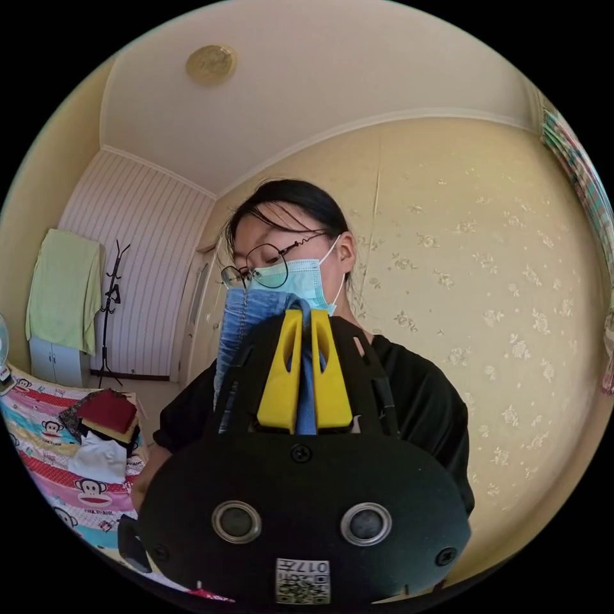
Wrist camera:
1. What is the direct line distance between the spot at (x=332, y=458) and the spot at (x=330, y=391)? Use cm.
2.9 cm.
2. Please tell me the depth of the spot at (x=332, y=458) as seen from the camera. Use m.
0.045 m.
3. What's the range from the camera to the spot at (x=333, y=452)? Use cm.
4.6 cm.
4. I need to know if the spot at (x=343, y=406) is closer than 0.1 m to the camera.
Yes.
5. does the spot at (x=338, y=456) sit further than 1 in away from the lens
Yes.
